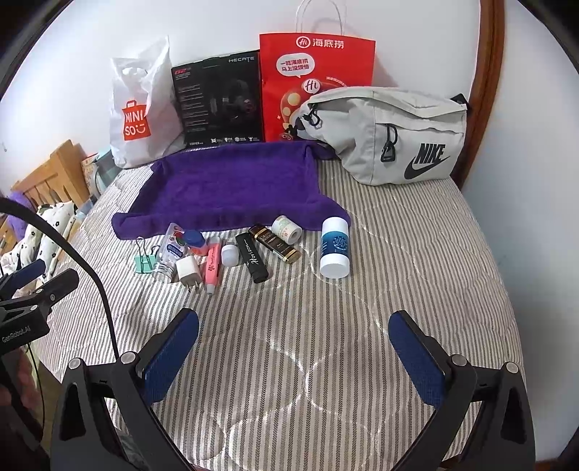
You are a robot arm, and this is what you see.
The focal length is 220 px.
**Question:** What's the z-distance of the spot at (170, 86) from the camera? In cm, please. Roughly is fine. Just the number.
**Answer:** 36

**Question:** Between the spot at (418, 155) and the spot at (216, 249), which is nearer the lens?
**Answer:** spot at (216, 249)

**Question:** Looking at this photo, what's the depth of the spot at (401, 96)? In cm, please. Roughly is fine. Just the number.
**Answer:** 31

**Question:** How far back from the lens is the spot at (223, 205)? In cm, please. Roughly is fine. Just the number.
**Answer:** 36

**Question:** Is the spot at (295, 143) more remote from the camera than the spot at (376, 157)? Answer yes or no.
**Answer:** Yes.

